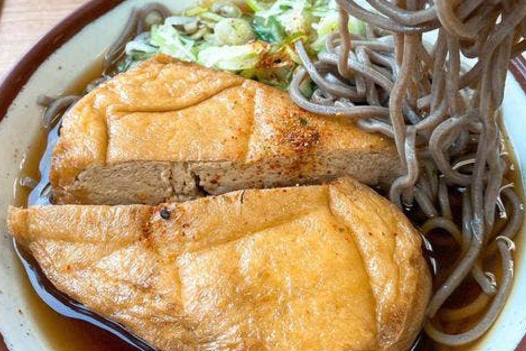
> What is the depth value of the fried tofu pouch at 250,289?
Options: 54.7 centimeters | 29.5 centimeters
29.5 centimeters
